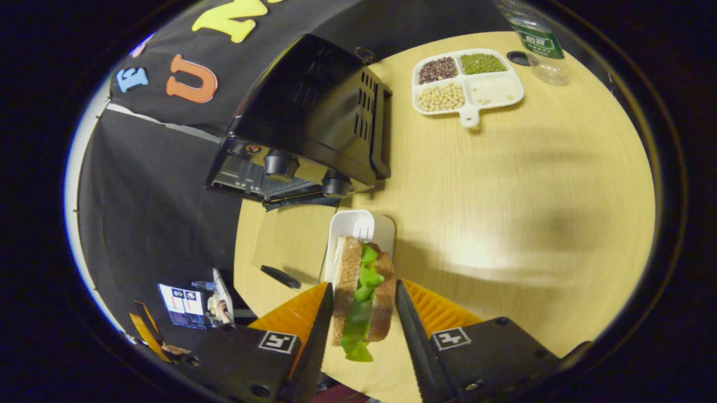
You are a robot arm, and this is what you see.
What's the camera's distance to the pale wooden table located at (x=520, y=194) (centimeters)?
That's 14 centimeters.

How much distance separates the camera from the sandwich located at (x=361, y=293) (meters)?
Somewhere near 0.13 meters.

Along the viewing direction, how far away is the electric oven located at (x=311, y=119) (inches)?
It's roughly 7 inches from the lens.

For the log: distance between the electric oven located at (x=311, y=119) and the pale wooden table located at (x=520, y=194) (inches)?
9 inches or so.

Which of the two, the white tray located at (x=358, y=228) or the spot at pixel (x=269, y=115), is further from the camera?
The white tray located at (x=358, y=228) sits farther back.

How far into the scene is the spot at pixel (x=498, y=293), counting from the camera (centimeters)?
Approximately 13 centimeters.

